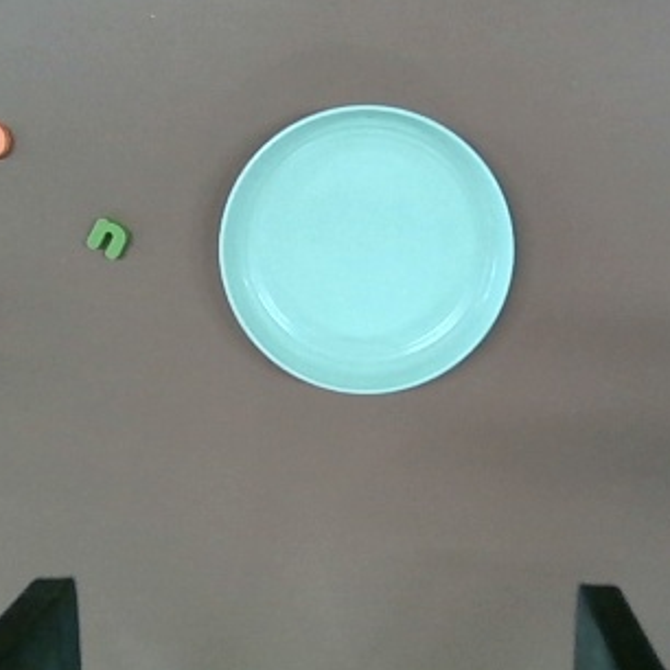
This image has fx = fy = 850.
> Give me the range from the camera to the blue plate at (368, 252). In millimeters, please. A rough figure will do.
589 mm.
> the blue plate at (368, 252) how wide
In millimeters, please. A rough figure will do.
197 mm.
